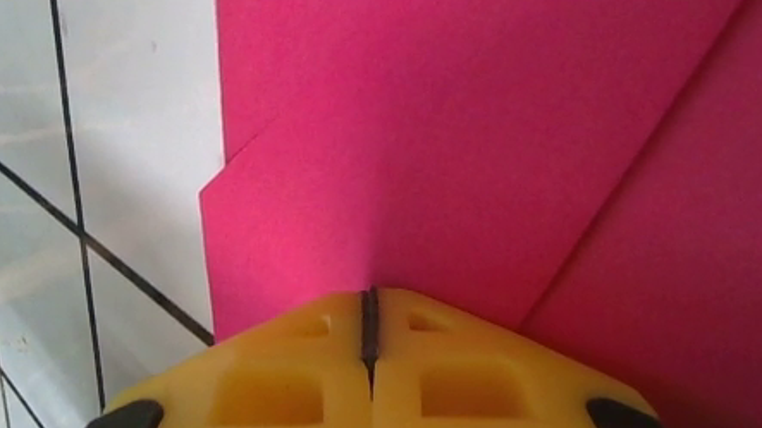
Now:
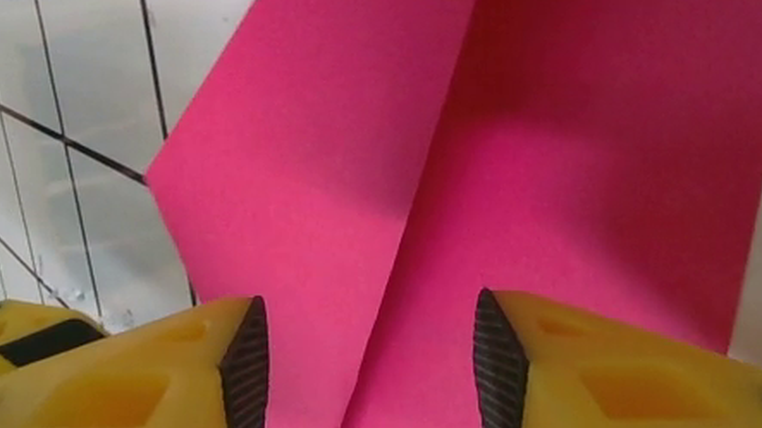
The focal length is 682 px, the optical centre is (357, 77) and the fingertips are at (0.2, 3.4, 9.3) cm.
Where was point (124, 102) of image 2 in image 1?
[26, 103]
